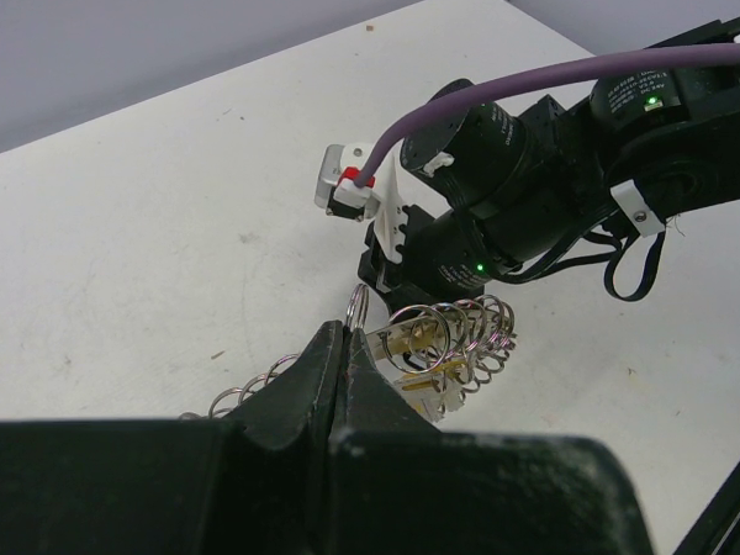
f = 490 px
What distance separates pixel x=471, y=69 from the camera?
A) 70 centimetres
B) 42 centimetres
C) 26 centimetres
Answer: A
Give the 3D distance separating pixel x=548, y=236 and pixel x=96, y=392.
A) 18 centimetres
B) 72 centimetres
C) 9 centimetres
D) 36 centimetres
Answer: D
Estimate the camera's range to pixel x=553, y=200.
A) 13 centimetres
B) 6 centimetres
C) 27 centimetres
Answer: C
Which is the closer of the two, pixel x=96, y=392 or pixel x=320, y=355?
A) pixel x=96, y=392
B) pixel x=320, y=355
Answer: B
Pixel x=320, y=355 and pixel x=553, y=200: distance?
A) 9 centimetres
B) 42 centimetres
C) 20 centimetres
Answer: C
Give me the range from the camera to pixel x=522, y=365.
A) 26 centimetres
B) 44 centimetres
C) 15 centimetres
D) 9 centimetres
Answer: B
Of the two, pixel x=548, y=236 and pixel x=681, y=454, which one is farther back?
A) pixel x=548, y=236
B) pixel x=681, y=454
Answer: B
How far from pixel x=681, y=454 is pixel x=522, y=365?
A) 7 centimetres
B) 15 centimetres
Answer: B
